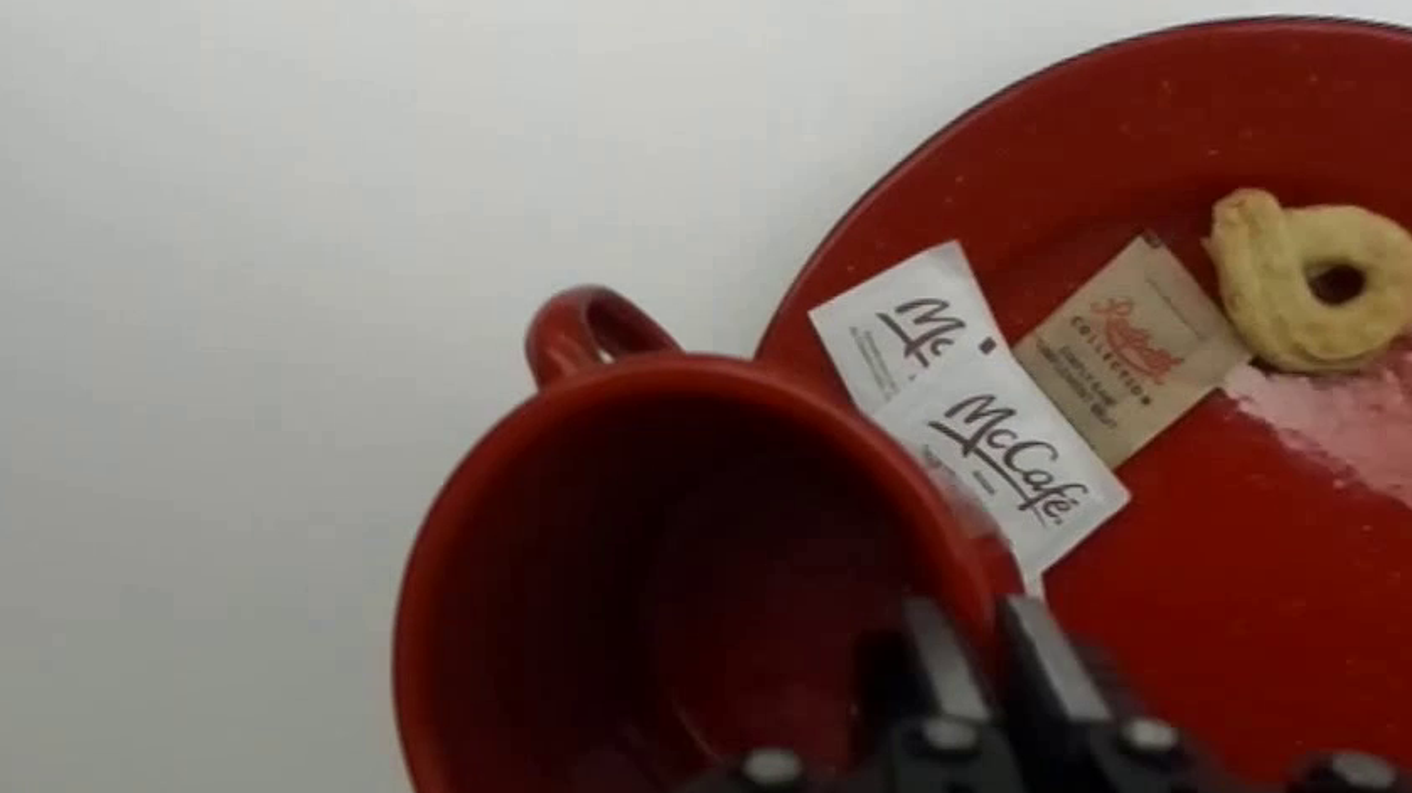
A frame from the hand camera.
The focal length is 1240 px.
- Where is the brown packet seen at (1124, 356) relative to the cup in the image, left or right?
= right
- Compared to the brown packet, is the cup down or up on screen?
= down
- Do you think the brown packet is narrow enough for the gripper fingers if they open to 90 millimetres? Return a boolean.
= True
